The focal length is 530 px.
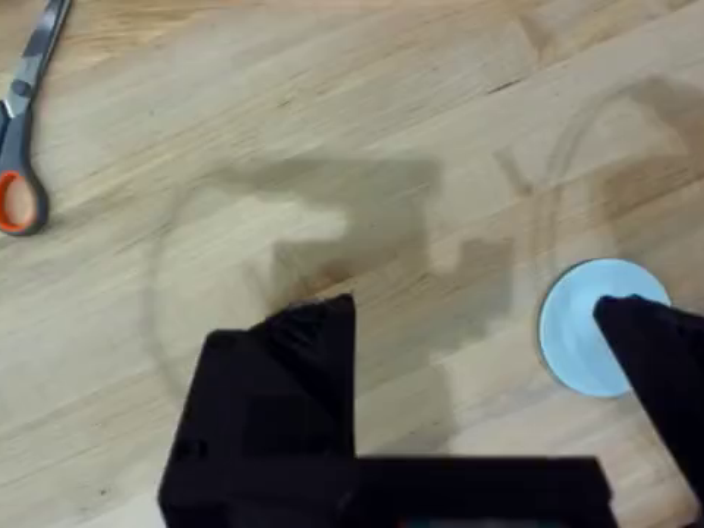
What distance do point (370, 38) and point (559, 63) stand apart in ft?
0.506

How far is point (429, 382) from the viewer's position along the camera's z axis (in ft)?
1.437

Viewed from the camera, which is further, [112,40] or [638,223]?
[638,223]

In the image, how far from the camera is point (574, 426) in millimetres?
449

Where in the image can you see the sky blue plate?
[587,330]

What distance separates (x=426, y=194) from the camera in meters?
0.430

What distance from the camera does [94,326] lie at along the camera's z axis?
16.47 inches

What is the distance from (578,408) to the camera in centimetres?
44.8

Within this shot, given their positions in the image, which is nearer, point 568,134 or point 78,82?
point 78,82

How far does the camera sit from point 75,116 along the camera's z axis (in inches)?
16.14

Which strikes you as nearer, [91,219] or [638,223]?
[91,219]

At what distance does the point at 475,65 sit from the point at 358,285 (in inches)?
7.84

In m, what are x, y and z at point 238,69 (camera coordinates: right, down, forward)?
(-0.088, -0.150, 0.416)

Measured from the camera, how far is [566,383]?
43.9cm

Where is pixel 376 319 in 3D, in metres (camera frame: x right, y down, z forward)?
(0.020, 0.045, 0.432)

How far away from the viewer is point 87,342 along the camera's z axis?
0.419 meters

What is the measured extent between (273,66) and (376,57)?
0.081 meters

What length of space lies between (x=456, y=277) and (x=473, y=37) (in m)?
0.192
